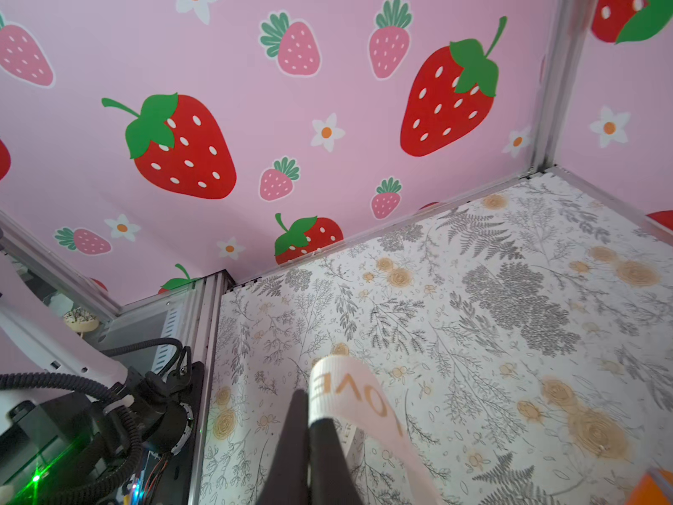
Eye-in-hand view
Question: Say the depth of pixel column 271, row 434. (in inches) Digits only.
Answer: 15.4

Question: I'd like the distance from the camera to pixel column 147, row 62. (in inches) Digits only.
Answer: 15.0

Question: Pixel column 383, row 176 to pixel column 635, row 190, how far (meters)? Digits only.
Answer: 0.391

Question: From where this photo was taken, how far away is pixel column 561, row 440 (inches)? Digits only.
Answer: 12.8

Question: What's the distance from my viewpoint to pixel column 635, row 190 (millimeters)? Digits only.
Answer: 494

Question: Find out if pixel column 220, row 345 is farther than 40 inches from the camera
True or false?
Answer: False

